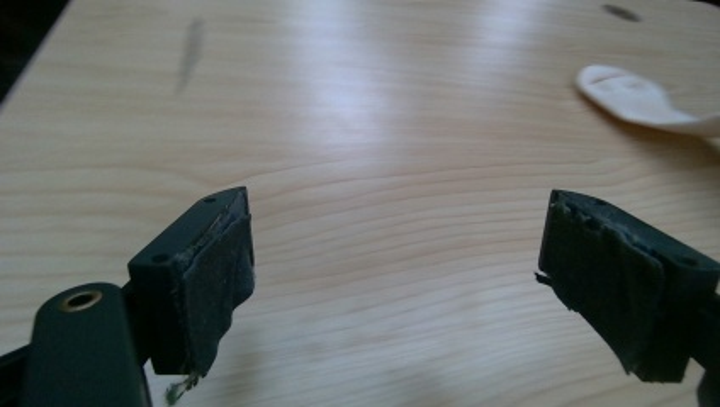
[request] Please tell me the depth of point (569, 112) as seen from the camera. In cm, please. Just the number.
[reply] 25.8
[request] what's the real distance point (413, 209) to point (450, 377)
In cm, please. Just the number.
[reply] 7.3
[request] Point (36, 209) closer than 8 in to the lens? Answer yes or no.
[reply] yes
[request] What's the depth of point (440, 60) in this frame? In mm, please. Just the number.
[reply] 271
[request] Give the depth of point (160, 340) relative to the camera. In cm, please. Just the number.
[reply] 6.6
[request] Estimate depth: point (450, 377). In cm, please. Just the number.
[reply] 12.2
